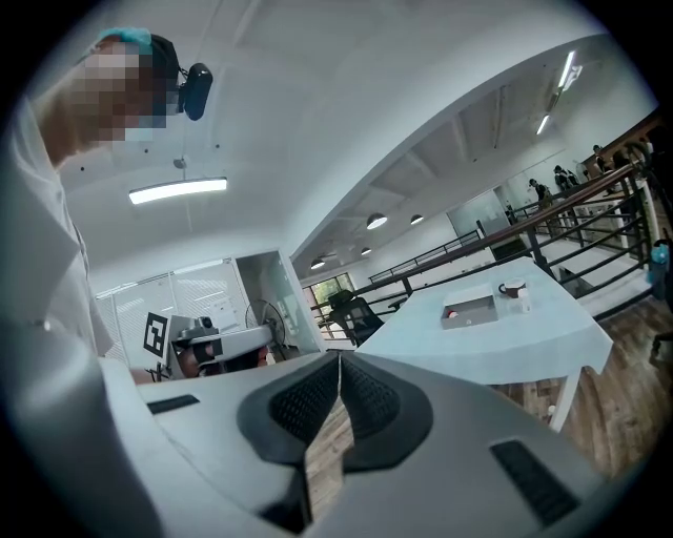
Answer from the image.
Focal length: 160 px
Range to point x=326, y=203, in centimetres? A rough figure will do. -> 225 cm
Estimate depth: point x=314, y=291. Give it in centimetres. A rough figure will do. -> 681 cm
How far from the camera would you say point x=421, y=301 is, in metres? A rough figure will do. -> 1.18 m
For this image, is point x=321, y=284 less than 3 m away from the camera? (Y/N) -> N
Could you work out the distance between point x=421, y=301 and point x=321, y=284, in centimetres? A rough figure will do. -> 600 cm
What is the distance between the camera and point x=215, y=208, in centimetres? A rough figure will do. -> 268 cm
